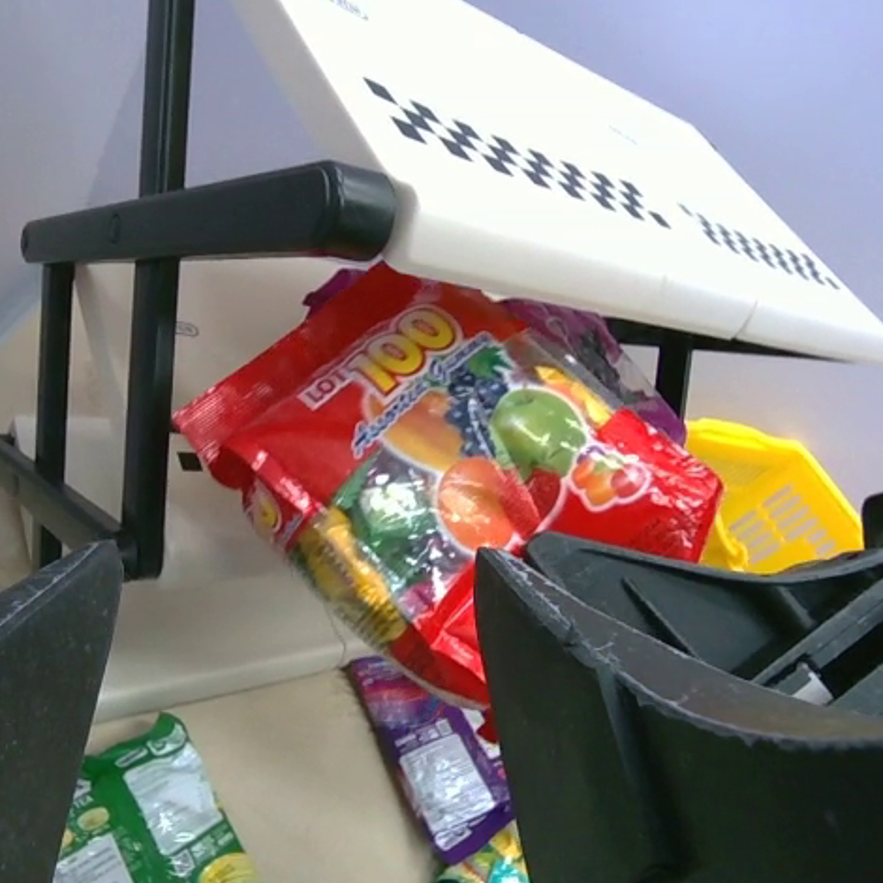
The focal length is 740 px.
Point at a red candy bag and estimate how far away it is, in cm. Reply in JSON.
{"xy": [412, 431], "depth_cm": 26.6}
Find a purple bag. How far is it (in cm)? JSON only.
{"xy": [449, 776], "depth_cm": 57.6}
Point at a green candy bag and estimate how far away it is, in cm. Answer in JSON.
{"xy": [149, 829], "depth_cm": 45.3}
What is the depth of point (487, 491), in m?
0.261
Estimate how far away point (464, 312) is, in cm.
28.7
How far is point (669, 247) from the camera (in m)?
0.333
